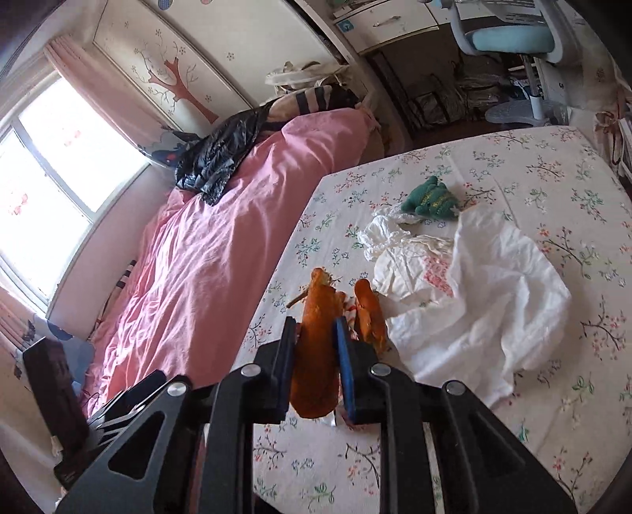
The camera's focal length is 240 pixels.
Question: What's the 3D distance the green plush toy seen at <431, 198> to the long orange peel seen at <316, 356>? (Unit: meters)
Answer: Approximately 0.231 meters.

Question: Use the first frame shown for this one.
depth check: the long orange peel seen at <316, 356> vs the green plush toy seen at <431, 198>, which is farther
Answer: The green plush toy.

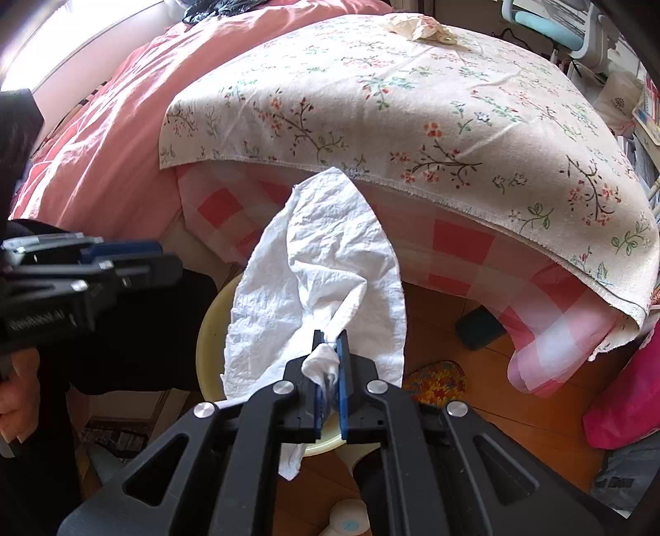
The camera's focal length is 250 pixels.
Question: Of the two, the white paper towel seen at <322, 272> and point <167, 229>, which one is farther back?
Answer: Point <167, 229>.

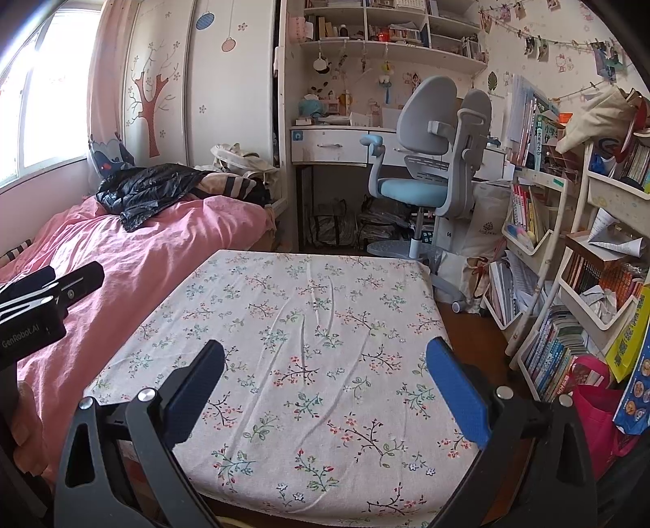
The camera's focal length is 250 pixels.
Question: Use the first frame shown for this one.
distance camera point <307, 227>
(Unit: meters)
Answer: Approximately 0.399 meters.

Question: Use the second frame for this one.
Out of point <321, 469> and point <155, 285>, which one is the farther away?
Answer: Point <321, 469>.

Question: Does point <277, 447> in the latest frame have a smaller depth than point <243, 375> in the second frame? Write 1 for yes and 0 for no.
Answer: 0

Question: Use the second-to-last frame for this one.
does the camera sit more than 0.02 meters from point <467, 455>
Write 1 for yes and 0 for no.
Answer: 1

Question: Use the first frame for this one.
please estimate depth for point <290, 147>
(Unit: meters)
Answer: Approximately 0.577 meters.

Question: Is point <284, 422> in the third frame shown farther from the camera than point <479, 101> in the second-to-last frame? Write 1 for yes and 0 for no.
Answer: 1

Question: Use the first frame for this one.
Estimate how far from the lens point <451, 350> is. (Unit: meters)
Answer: Approximately 0.154 meters.

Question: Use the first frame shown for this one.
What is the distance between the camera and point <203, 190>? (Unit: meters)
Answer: Approximately 0.697 meters.

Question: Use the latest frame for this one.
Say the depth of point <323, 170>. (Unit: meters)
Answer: Approximately 1.755 meters.

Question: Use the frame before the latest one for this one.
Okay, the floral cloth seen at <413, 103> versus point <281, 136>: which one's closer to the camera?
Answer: The floral cloth seen at <413, 103>.

